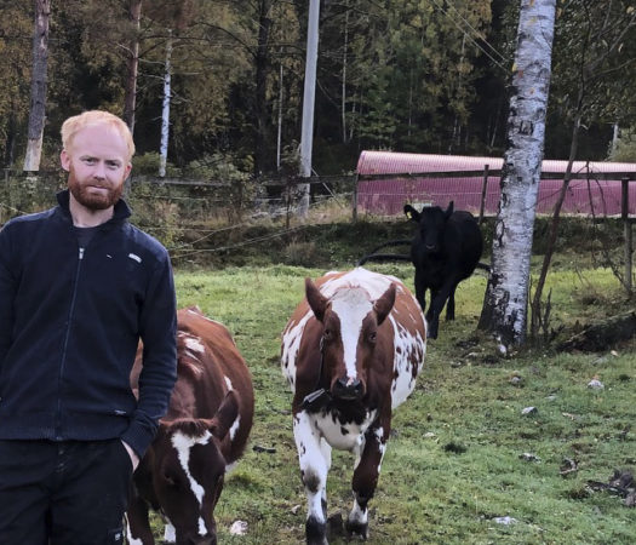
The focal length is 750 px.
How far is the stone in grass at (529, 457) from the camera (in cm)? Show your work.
Opposite edges: (519, 455), (540, 460)
True size: about 17.0 cm
Size in pixels = sqrt((540 - 519)^2 + (460 - 455)^2) = 22 px
Depth = focal length * true size / size in pixels = 750 * 17.0 / 22 = 579.5 cm
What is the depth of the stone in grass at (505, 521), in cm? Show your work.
Opposite edges: (492, 520), (517, 520)
True size: about 15.6 cm
Size in pixels = 517 - 492 = 25 px
Depth = focal length * true size / size in pixels = 750 * 15.6 / 25 = 468.0 cm
